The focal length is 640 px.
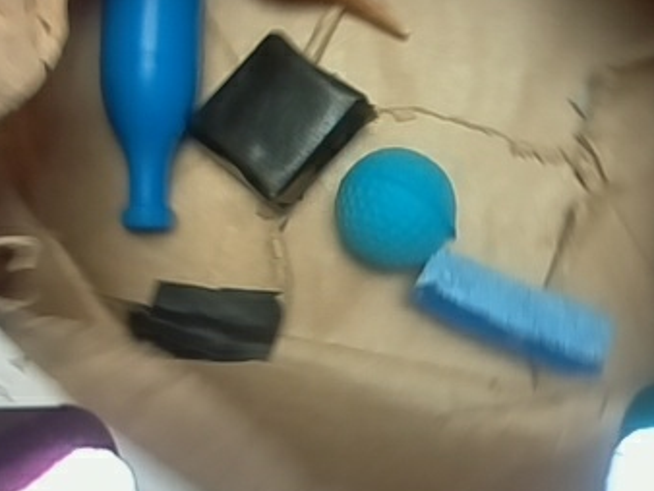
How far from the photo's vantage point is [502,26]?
0.765 feet

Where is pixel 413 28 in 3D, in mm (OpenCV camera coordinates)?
(32, -81, 233)

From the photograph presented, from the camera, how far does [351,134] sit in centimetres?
21.7

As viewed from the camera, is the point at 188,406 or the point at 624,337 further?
the point at 624,337

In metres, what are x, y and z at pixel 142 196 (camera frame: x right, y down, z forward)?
(-0.063, -0.017, 0.220)

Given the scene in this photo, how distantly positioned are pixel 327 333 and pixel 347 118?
0.079m

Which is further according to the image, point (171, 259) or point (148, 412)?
point (171, 259)

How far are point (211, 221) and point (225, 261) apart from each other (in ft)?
0.051

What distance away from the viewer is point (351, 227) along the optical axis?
210 millimetres

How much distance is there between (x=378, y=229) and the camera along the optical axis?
0.207 meters

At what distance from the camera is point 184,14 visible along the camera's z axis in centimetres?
21.2

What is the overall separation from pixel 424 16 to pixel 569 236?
9.9 centimetres

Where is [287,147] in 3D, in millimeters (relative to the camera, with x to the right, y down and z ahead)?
(-13, -32, 208)

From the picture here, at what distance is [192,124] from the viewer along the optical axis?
0.218m

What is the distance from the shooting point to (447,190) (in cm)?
21.1

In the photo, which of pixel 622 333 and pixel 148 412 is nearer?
pixel 148 412

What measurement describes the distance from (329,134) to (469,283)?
67 millimetres

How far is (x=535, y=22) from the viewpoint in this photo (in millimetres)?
233

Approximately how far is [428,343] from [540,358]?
0.041 m

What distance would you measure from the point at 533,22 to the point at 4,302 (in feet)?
0.667

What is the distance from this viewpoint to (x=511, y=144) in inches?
9.25
